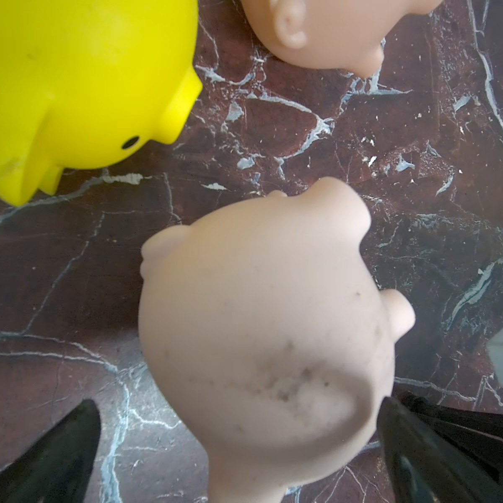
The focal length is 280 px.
### tell me up or down in the wrist image to point at the pale pink piggy bank located at (x=273, y=327)
Return JSON.
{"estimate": "up"}

### What left/right and up/down correction puts the yellow piggy bank located at (x=66, y=81) dead ahead of the jaws? I need it in inches. Roughly is fine. Return JSON. Positive means right and down.
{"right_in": -2, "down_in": -4}

### How far past the fingertips, in the pointing direction, is the yellow piggy bank located at (x=66, y=81)? I need it in inches. Roughly is fine. Return JSON.
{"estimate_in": 1}

